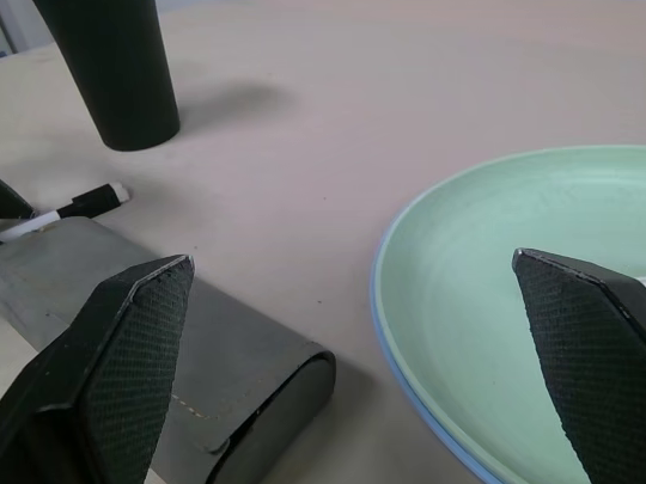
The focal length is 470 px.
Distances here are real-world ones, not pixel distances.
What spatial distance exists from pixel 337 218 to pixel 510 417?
13.6cm

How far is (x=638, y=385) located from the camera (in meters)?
0.07

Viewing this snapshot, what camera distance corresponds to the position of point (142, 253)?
0.20 meters

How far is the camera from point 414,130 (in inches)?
12.85

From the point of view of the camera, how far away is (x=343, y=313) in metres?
0.20

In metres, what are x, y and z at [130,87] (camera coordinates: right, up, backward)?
(-0.134, 0.108, -0.324)

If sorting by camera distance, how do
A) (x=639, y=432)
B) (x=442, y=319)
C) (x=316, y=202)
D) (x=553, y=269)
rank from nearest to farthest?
(x=639, y=432)
(x=553, y=269)
(x=442, y=319)
(x=316, y=202)

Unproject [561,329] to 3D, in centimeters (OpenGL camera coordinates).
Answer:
(4.2, -1.6, -8.5)

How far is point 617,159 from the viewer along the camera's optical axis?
237mm

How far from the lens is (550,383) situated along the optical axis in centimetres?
8.8

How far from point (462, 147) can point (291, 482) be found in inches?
8.92

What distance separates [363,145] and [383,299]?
0.577ft

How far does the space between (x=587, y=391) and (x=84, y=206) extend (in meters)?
0.27

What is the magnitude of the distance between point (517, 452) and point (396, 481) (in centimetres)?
3.6

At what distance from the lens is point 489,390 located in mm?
155

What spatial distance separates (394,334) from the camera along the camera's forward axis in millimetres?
152

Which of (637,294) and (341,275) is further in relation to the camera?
(341,275)

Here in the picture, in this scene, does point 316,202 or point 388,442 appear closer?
point 388,442

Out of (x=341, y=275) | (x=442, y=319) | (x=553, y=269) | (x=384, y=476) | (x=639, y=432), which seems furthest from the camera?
(x=341, y=275)

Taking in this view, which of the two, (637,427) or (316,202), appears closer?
(637,427)

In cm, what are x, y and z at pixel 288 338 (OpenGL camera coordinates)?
(-1.1, -3.1, -15.2)

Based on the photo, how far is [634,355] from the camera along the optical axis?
65mm

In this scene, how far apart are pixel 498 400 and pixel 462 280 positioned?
0.06 metres
